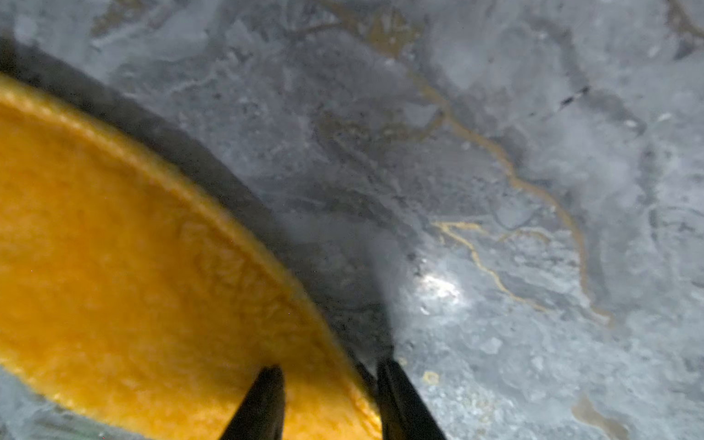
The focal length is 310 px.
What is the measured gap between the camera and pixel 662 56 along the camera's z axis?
0.213ft

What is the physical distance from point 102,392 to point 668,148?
0.163 meters

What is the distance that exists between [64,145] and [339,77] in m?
0.060

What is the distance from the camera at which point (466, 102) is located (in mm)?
67

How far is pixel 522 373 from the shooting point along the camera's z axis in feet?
0.328

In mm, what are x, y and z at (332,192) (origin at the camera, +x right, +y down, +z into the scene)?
(-5, -6, 73)

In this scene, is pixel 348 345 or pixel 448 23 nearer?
pixel 448 23

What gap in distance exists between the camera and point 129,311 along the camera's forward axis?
8.0cm

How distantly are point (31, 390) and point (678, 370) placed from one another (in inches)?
8.62

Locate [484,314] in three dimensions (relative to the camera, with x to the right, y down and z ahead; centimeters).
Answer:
(3.7, 2.5, 9.0)

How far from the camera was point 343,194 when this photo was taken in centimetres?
7.4

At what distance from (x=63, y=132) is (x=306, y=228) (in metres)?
0.055

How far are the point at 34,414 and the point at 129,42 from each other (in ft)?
0.473

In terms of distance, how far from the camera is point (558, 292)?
0.288 ft

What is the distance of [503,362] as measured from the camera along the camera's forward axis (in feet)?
0.321

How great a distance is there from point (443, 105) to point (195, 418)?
11.2 centimetres

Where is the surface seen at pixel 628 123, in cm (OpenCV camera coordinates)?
(6.0, -2.0, 7.0)

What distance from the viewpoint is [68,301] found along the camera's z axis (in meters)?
0.078

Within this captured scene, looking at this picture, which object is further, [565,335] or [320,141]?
[565,335]

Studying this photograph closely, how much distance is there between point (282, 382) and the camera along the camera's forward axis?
0.300ft
